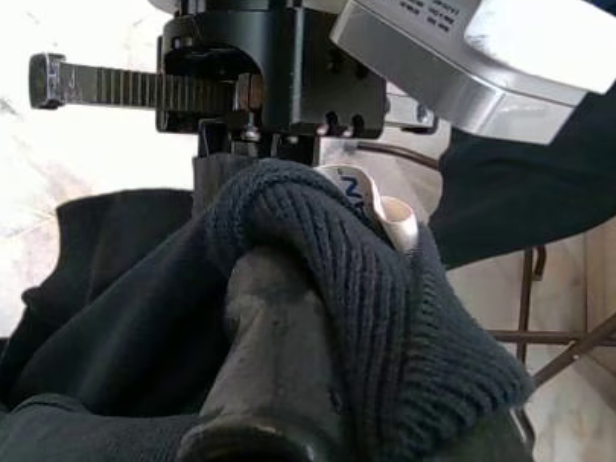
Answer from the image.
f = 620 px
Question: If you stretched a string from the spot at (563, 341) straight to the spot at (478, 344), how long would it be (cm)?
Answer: 95.1

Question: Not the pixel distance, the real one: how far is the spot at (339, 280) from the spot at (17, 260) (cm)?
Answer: 87.3

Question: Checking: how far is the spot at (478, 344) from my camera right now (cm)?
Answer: 6.7

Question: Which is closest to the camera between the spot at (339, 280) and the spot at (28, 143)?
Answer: spot at (339, 280)

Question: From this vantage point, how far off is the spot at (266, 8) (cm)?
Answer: 14.7

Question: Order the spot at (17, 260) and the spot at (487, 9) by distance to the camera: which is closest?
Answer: spot at (487, 9)

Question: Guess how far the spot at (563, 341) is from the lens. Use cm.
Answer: 93.7

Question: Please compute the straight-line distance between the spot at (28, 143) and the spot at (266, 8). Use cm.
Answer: 86.3

